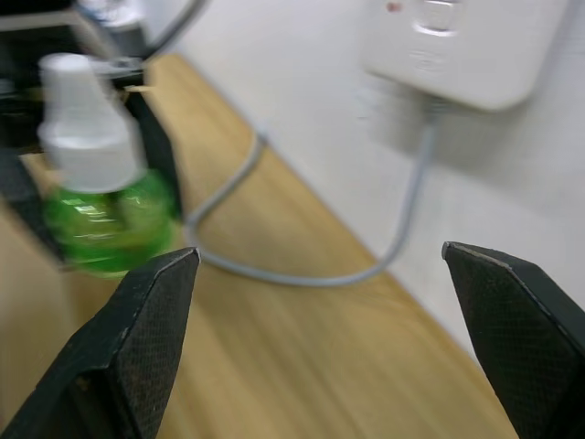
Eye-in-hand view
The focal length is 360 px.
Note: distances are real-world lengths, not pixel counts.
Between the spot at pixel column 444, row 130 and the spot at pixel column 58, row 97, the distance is 0.204 metres.
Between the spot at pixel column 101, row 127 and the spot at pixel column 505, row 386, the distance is 0.134 metres.
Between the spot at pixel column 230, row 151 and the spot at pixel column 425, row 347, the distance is 0.302 metres.
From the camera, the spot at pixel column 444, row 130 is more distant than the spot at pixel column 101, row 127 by 0.105 metres.
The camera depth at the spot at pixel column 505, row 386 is 0.075 metres.
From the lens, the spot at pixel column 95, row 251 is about 0.136 metres away.
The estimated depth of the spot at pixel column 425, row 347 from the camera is 0.286 metres.
